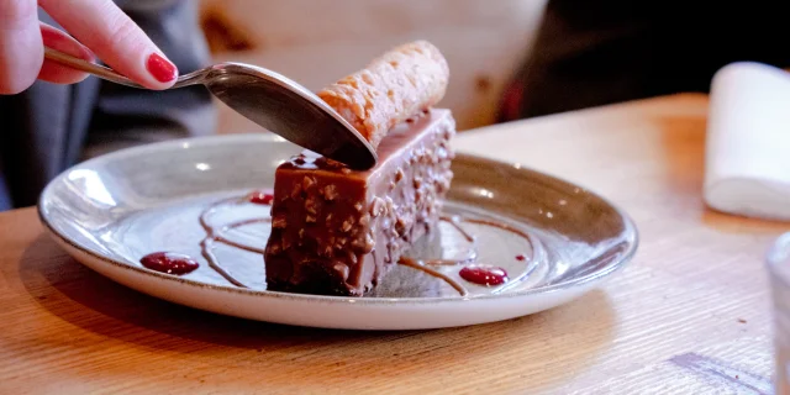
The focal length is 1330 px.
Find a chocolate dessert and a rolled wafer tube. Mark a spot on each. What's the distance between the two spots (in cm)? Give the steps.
Chocolate dessert: pixel (373, 200), depth ≈ 47.7 cm
Rolled wafer tube: pixel (390, 89), depth ≈ 51.9 cm
Gap in the image plane ≈ 4.4 cm
Depth gap = 51.9 - 47.7 = 4.2 cm
Straight-line distance = √(gap in the image plane² + depth gap²) = √(4.4² + 4.2²) = 6.1 cm
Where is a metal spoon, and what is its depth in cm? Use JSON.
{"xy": [264, 105], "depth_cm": 47.2}
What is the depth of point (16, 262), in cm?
49.7
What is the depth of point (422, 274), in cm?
50.9
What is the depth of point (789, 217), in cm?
60.6
